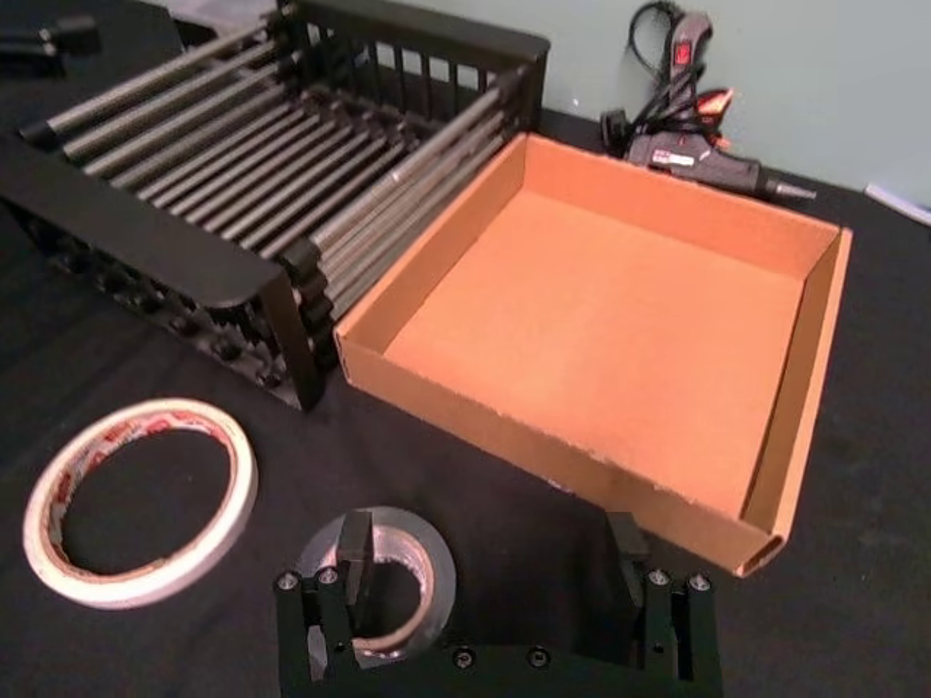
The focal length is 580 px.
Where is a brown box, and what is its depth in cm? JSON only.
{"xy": [613, 323], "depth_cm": 31.5}
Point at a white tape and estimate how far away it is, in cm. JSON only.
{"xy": [156, 580], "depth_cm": 21.5}
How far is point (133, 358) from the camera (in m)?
0.303
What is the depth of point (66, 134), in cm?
32.2
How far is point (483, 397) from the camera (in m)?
0.284
